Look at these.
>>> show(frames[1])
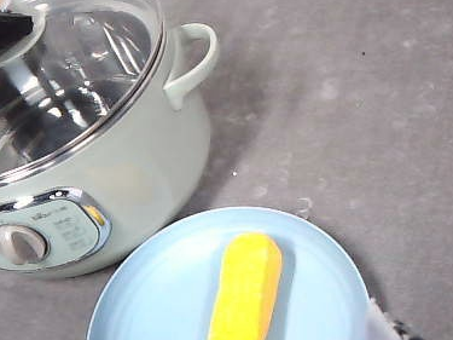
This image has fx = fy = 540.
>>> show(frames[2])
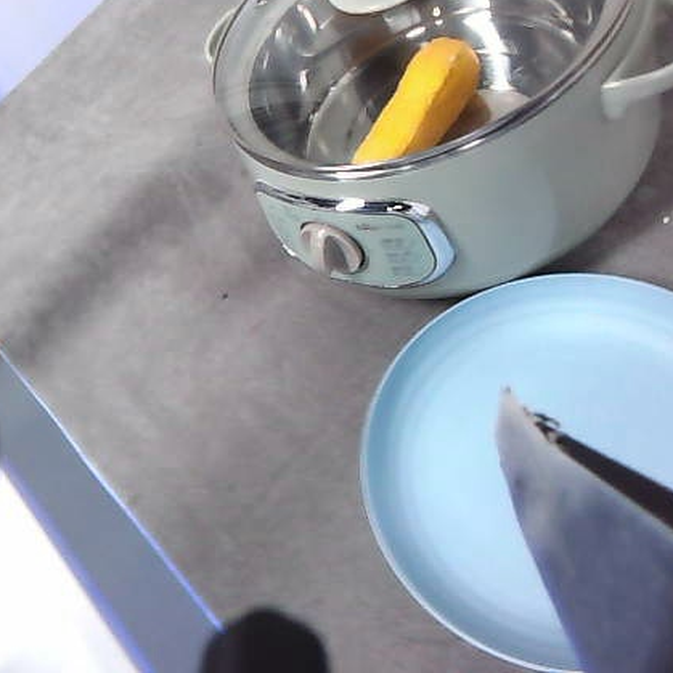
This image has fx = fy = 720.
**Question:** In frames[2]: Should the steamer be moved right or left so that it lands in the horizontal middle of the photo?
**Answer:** Left

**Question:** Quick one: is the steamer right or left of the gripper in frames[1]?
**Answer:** Left

